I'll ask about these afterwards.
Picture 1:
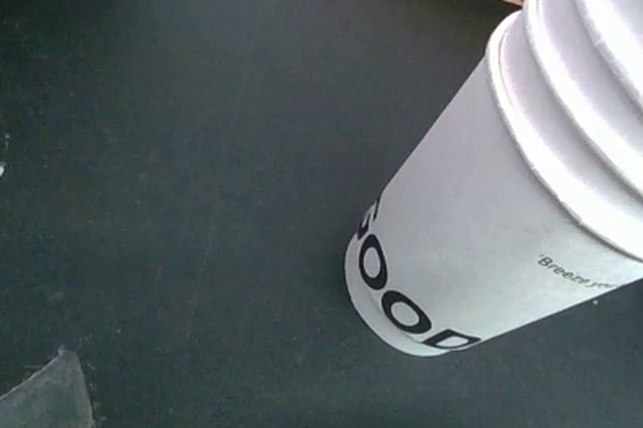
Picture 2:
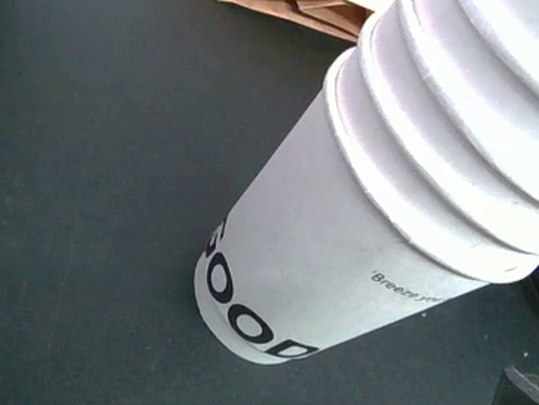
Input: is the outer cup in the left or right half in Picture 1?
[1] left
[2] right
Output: [2]
